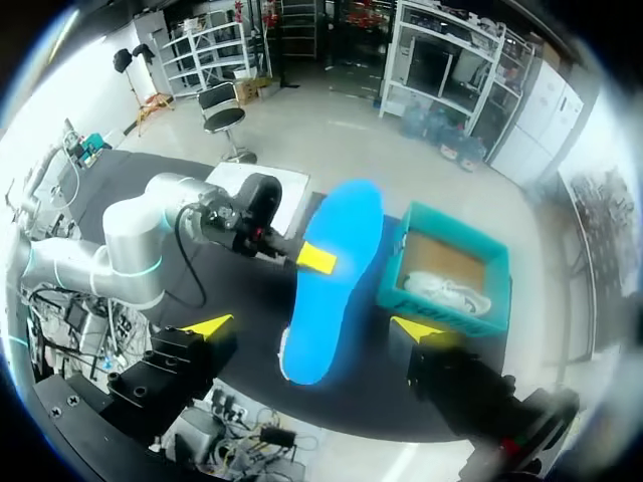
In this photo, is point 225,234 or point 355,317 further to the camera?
point 355,317

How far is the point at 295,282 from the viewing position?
2.051 ft

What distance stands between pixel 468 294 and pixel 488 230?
1.706 metres

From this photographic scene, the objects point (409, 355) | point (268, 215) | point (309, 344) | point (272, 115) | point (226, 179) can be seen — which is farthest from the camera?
point (272, 115)

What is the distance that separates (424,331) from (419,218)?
61.2 cm

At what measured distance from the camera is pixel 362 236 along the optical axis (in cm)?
24.0

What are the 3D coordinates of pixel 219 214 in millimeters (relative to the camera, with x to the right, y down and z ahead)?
(-119, -37, 245)

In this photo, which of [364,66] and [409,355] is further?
[364,66]

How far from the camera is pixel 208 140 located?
7.283 feet

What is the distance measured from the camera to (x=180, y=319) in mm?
553

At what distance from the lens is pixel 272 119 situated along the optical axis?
2373mm

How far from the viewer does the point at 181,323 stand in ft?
1.801

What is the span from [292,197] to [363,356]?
51.1 centimetres

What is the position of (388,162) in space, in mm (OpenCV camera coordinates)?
(746, -831, 1956)

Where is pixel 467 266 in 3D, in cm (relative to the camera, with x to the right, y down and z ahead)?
(54.8, 8.2, 61.5)

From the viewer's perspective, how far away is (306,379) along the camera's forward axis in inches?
8.13

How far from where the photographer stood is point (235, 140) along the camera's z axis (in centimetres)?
219.4

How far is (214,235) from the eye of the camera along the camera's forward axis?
254mm

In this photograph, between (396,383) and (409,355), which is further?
(396,383)

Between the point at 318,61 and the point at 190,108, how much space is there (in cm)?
280.6

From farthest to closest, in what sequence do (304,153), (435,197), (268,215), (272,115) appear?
(272,115) > (304,153) > (435,197) > (268,215)

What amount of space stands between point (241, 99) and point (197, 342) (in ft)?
11.347

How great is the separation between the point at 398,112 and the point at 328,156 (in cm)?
127.9
